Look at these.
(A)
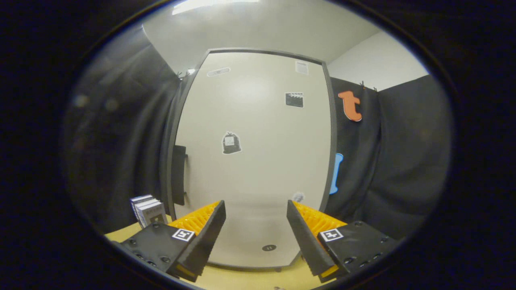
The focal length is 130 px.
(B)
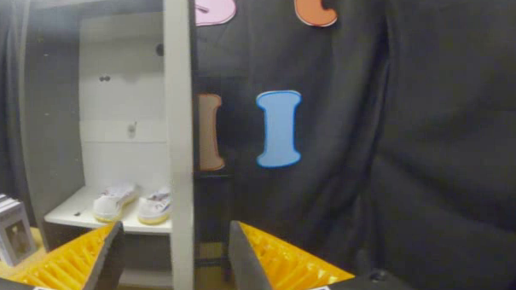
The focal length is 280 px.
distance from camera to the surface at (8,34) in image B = 762 millimeters
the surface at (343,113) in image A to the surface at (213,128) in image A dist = 778 millimeters
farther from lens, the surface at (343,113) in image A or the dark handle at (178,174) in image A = The surface at (343,113) in image A
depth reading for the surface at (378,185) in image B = 907 millimeters
